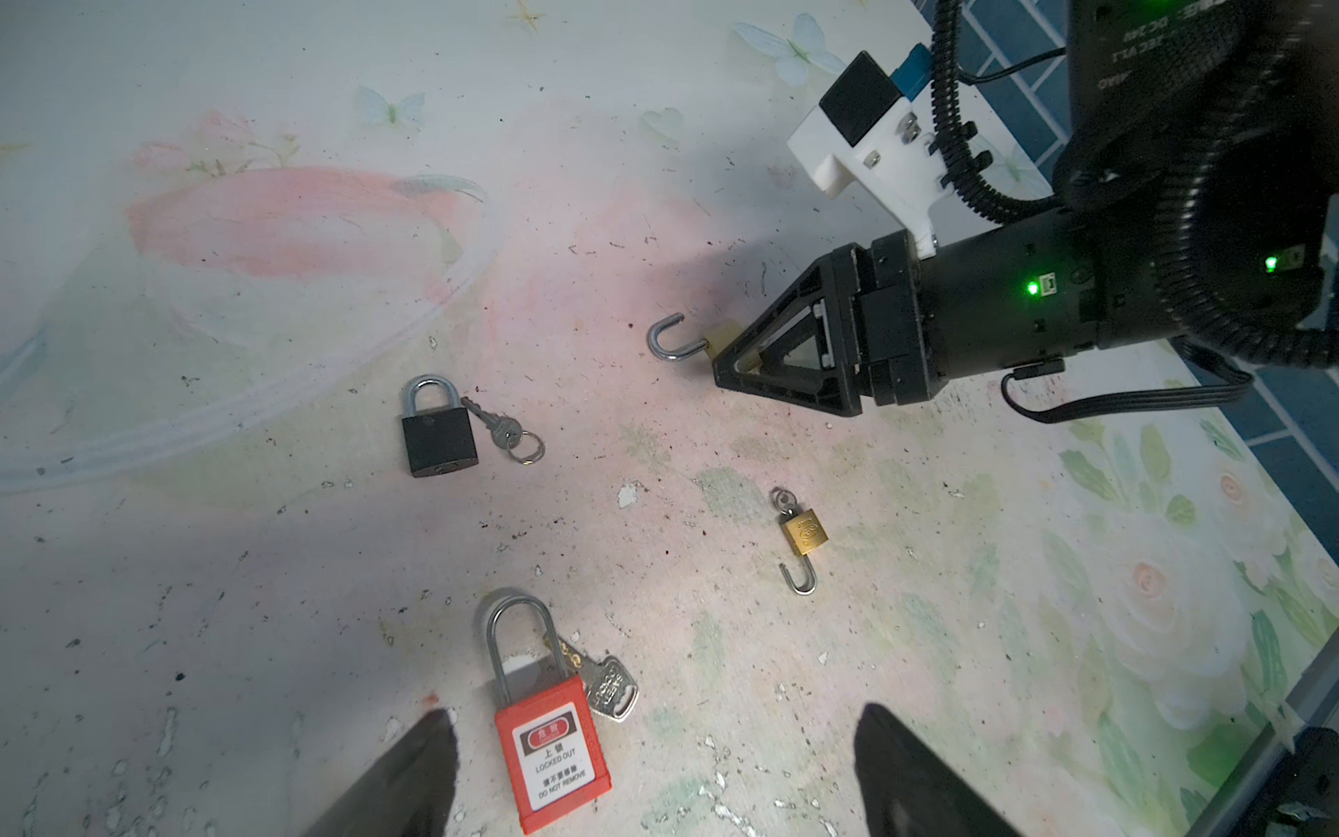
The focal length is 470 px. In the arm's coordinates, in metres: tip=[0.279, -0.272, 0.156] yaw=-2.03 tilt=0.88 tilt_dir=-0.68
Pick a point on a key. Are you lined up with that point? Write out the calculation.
Key: pixel (612, 688)
Where the gripper would land if lowered straight down: (570, 693)
Offset right in the picture ≈ 0.022 m
Offset up in the picture ≈ 0.001 m
Picture right, in the arm's axes = (cos(yaw), sin(yaw)) = (cos(-2.03), sin(-2.03)) = (-0.443, -0.896)
Picture up, in the arm's axes = (-sin(yaw), cos(yaw)) = (0.896, -0.443)
Move = offset right × picture right + offset up × picture up = 0.022 × (-0.443, -0.896) + 0.001 × (0.896, -0.443) = (-0.009, -0.020) m
Target = tip + move = (0.279, -0.272) + (-0.009, -0.020) = (0.270, -0.292) m
Distance to move = √((-0.009)² + (-0.020)²) = 0.022 m
Lined up (within 0.02 m)? 0.022 ≥ 0.02, so no
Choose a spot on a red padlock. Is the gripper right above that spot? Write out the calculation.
Red padlock: pixel (550, 753)
Where the gripper would land if lowered straight down: (570, 693)
Offset right in the picture ≈ -0.007 m
Offset up in the picture ≈ -0.021 m
Picture right, in the arm's axes = (cos(yaw), sin(yaw)) = (cos(-2.03), sin(-2.03)) = (-0.443, -0.896)
Picture up, in the arm's axes = (-sin(yaw), cos(yaw)) = (0.896, -0.443)
Move = offset right × picture right + offset up × picture up = -0.007 × (-0.443, -0.896) + (-0.021) × (0.896, -0.443) = (-0.016, 0.016) m
Target = tip + move = (0.279, -0.272) + (-0.016, 0.016) = (0.263, -0.256) m
Distance to move = √((-0.016)² + 0.016²) = 0.023 m
Lined up (within 0.02 m)? 0.023 ≥ 0.02, so no
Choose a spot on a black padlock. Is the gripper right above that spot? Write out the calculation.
Black padlock: pixel (439, 435)
Where the gripper would land if lowered straight down: (570, 693)
Offset right in the picture ≈ -0.073 m
Offset up in the picture ≈ 0.112 m
Picture right, in the arm's axes = (cos(yaw), sin(yaw)) = (cos(-2.03), sin(-2.03)) = (-0.443, -0.896)
Picture up, in the arm's axes = (-sin(yaw), cos(yaw)) = (0.896, -0.443)
Move = offset right × picture right + offset up × picture up = -0.073 × (-0.443, -0.896) + 0.112 × (0.896, -0.443) = (0.133, 0.016) m
Target = tip + move = (0.279, -0.272) + (0.133, 0.016) = (0.412, -0.256) m
Distance to move = √(0.133² + 0.016²) = 0.134 m
Lined up (within 0.02 m)? 0.134 ≥ 0.02, so no
